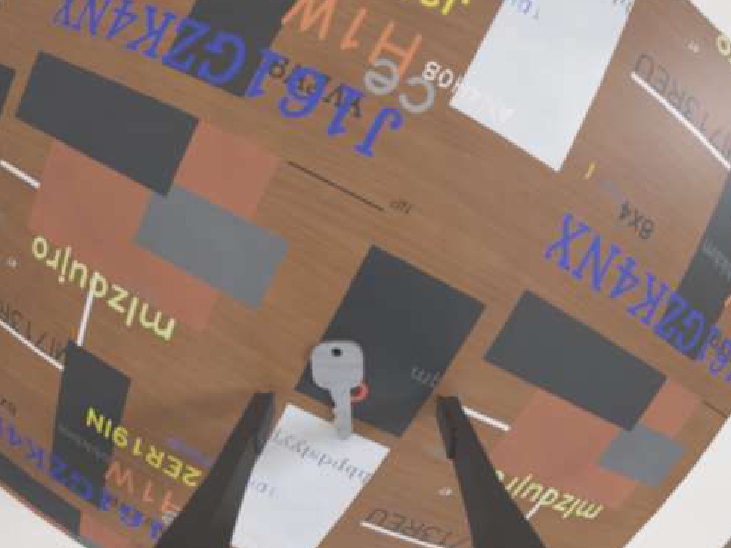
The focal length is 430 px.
The real-world distance between the surface at (461, 40) and the key seen at (338, 378) is approximately 13 cm.
The real-world distance between the surface at (306, 135) and the surface at (49, 179) is approximately 12 cm.
The real-world distance between the surface at (33, 396) and the surface at (316, 124) is approximately 20 cm.
The real-world distance between the surface at (145, 436) and the surface at (656, 499) is approximately 28 cm.
Looking through the camera, the key seen at (338, 378) is about 16 cm away.
